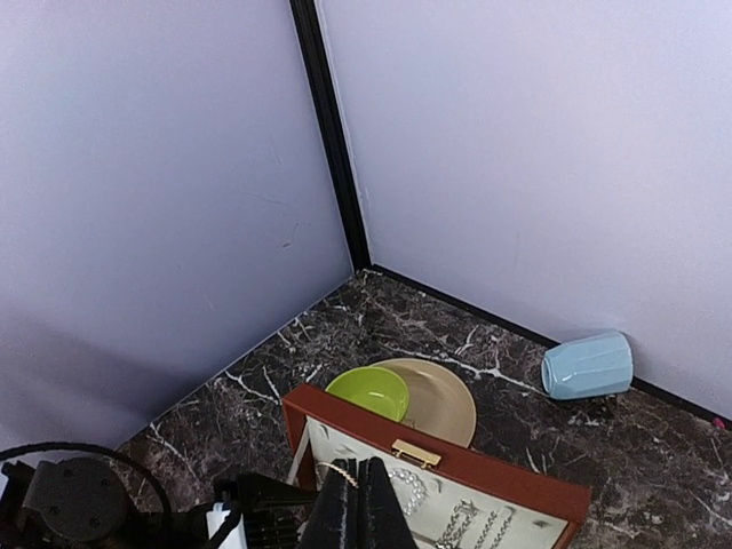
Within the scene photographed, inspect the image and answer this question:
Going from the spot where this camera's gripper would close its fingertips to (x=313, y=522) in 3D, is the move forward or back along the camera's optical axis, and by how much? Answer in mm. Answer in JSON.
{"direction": "back", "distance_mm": 29}

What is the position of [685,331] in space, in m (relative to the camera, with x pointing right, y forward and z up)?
(0.423, 0.376, -0.071)

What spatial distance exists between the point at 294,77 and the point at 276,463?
1.997ft

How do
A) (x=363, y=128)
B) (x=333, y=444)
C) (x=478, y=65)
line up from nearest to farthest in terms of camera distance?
(x=333, y=444), (x=478, y=65), (x=363, y=128)

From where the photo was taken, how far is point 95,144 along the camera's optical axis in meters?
0.43

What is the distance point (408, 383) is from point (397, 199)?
317mm

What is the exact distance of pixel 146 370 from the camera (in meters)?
0.58

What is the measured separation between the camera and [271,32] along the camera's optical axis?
1.816ft

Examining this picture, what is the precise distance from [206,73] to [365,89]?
254 mm

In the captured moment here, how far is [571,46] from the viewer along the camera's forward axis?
1.078 feet

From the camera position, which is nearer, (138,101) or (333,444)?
(333,444)

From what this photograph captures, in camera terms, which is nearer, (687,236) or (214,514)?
(214,514)

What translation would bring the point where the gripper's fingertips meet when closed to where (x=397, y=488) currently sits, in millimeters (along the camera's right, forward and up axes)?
(32, 180, -114)

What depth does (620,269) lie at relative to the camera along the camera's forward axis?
42.1 centimetres

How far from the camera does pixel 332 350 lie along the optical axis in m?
0.63

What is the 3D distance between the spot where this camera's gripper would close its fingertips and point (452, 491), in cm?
19.1

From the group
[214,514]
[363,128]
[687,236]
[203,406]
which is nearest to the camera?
[214,514]

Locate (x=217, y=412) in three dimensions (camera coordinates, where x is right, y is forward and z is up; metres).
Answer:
(-0.215, 0.563, -0.214)

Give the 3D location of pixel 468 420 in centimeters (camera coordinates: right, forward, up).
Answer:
(14.1, 45.3, -18.1)

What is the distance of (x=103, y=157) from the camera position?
44.6 cm

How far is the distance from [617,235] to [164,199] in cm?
62.1

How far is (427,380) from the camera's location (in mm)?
531

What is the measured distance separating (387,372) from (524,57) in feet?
1.41

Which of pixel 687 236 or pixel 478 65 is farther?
pixel 478 65

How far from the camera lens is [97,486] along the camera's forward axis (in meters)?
0.17

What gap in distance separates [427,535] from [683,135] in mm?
455

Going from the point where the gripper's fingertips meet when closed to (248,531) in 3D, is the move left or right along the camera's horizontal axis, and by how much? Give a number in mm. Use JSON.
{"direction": "left", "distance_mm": 59}
